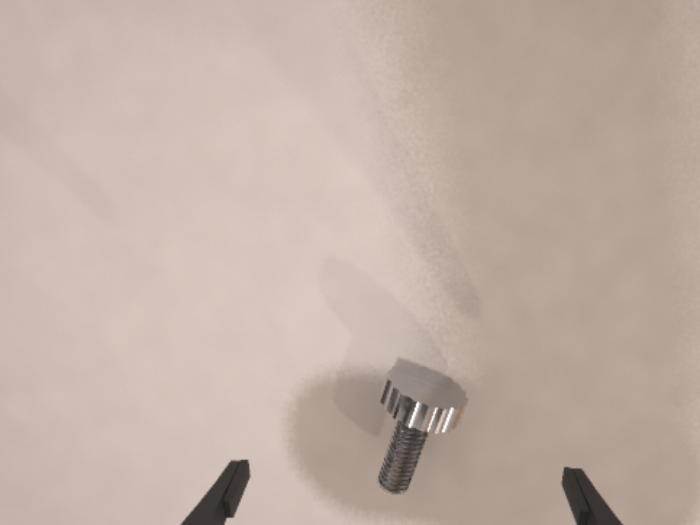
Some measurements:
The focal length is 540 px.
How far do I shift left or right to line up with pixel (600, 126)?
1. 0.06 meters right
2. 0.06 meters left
1
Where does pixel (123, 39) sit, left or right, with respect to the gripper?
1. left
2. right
1
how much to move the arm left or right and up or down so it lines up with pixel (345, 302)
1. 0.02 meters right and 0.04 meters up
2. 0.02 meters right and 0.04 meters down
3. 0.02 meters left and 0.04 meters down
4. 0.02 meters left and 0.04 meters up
4
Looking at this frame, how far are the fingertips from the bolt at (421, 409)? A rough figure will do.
0.02 meters.
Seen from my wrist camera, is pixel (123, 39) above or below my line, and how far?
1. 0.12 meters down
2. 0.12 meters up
2
